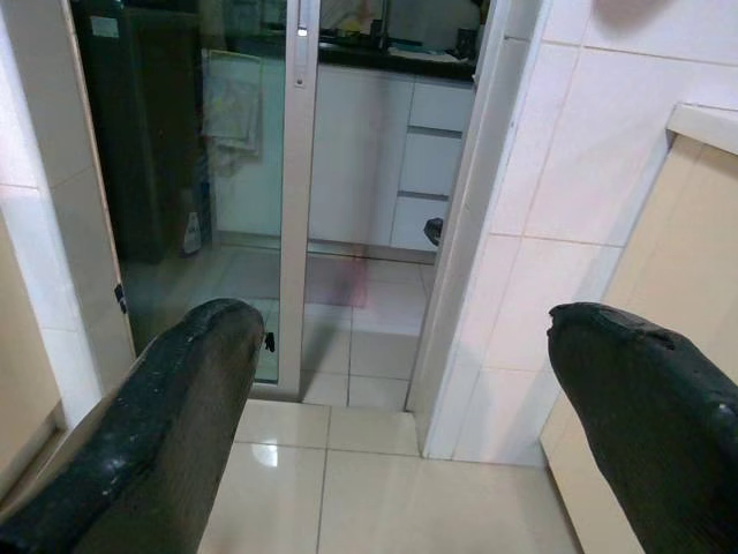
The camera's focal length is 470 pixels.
- direct distance the white tiled wall near column 554, row 231–the point at column 206, row 373: 71.6 centimetres
- d(the point at column 546, row 73, the point at column 509, row 536): 77.1 centimetres
- the white tiled wall near column 554, row 231 depth estimate: 71.3 centimetres
